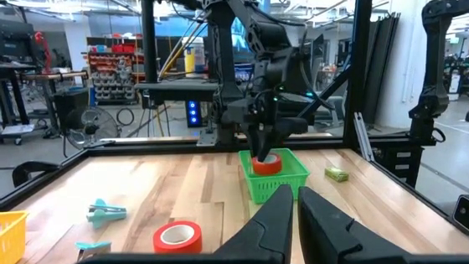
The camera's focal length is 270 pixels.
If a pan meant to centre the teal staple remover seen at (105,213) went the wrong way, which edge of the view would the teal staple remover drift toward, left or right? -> Left.
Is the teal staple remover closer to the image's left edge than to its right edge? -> Yes.
